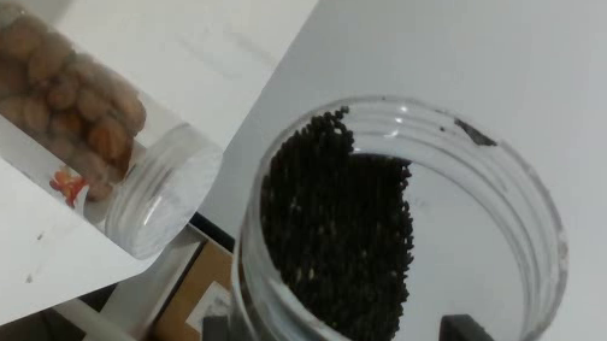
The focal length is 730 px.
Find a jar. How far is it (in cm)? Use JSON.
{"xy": [58, 113], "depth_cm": 31.5}
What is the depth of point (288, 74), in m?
0.971
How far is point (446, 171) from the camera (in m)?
0.179
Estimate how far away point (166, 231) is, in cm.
34.2
